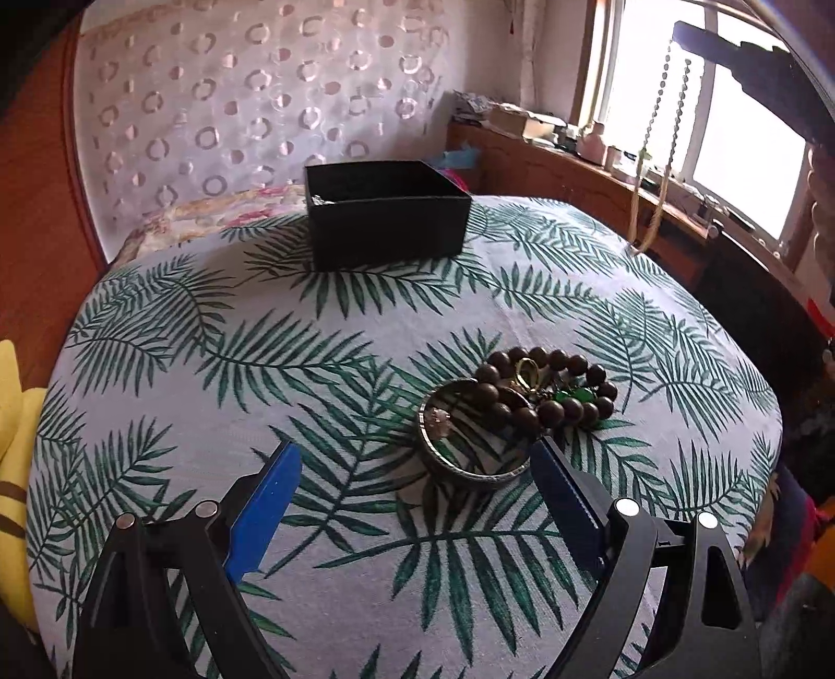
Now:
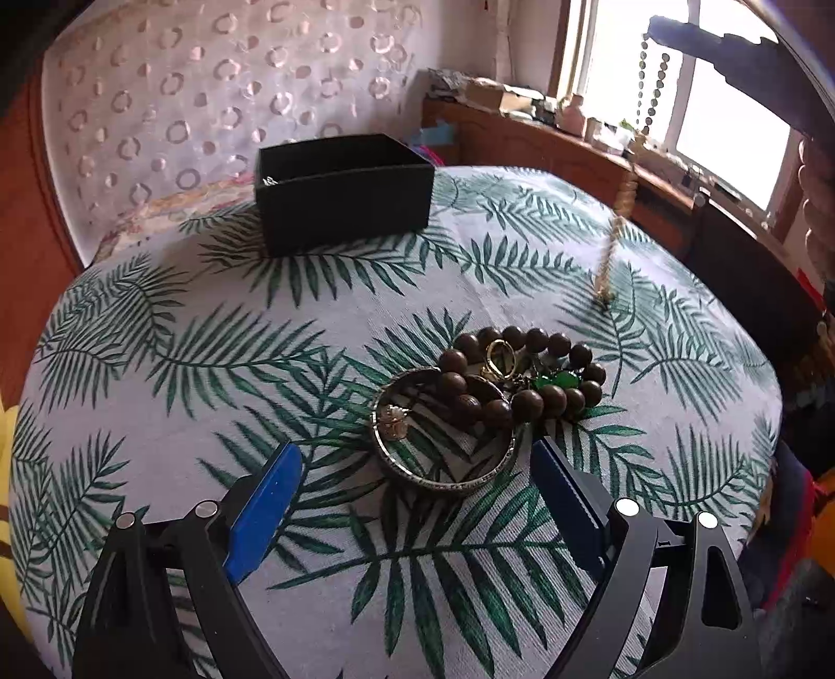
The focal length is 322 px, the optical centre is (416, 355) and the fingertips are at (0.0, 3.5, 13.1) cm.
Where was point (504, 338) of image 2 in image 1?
[530, 357]
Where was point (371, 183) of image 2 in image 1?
[415, 211]
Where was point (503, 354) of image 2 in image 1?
[529, 371]
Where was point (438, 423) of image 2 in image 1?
[473, 427]
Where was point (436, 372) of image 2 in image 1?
[472, 382]
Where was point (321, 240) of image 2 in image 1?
[365, 259]
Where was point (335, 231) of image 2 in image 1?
[379, 252]
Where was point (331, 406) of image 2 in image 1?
[380, 407]
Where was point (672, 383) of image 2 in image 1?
[677, 403]
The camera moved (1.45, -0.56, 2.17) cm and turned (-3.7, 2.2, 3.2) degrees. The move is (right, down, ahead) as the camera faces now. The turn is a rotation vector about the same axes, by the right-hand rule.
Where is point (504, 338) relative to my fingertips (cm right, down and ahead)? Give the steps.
Match in image 1: (530, 357)
Lens distortion: too large to triangulate
Estimated depth ~ 16.2 cm
Right of the camera = (x - centre x) * depth / focal length = (504 - 416) * 16.2 / 322 = 4.4 cm
Down from the camera = (y - centre y) * depth / focal length = (338 - 355) * 16.2 / 322 = -0.9 cm
Offset = (right, down, depth) - fingertips = (4.4, -0.9, 16.2) - (0.0, 3.5, 13.1) = (4.4, -4.4, 3.1) cm
Between the fingers? no
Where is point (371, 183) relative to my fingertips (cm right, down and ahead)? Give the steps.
Match in image 1: (415, 211)
Lens distortion: too large to triangulate
Estimated depth ~ 19.5 cm
Right of the camera ~ -3.1 cm
Down from the camera ~ -11.7 cm
Offset = (right, down, depth) - fingertips = (-3.1, -11.7, 19.5) - (0.0, 3.5, 13.1) = (-3.1, -15.2, 6.4) cm
Between the fingers? no
